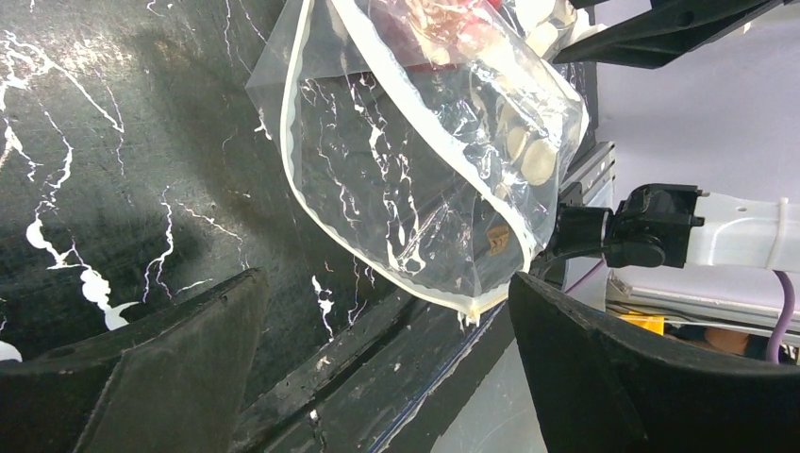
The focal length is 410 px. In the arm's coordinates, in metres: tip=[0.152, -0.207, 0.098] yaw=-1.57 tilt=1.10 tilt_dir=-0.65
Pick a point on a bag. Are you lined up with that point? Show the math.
Bag: at (425, 122)
Spot straight below the gripper: (254, 255)
Gap right in the picture ≈ 0.019 m
Gap up in the picture ≈ 0.058 m
Picture right, in the arm's axes = (cos(yaw), sin(yaw)) = (cos(-1.57), sin(-1.57)) = (0.001, -1.000)
Picture up, in the arm's axes = (-sin(yaw), cos(yaw)) = (1.000, 0.001)
Move = gap right × picture right + gap up × picture up = 0.019 × (0.001, -1.000) + 0.058 × (1.000, 0.001) = (0.058, -0.019) m
Goal = tip + move = (0.152, -0.207) + (0.058, -0.019) = (0.210, -0.226) m
Distance to move = √(0.058² + (-0.019)²) = 0.061 m
Lined up (within 0.02 m)? 0.061 ≥ 0.02, so no
